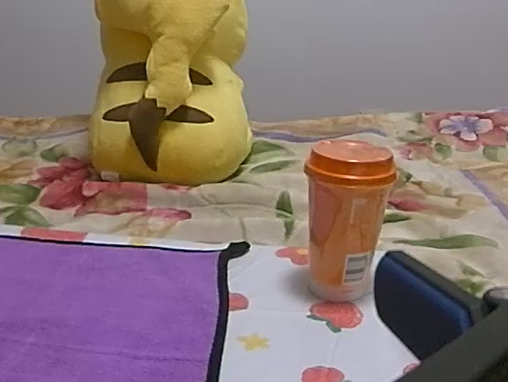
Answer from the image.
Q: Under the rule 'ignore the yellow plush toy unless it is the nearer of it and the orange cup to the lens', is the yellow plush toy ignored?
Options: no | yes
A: yes
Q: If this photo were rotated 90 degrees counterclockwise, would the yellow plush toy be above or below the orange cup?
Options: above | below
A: below
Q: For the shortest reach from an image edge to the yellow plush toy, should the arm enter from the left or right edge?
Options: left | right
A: left
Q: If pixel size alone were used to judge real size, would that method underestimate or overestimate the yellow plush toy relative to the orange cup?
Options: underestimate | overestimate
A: underestimate
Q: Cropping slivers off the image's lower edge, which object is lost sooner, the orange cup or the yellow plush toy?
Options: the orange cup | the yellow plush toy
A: the orange cup
